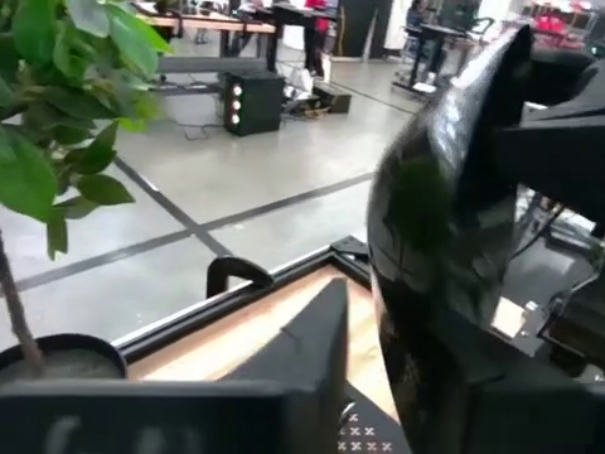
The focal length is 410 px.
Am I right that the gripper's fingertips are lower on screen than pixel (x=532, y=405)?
no
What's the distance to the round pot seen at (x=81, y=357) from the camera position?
14 inches
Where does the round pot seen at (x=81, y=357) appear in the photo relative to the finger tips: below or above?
below
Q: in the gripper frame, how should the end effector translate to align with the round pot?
left: 10 inches, down: 7 inches
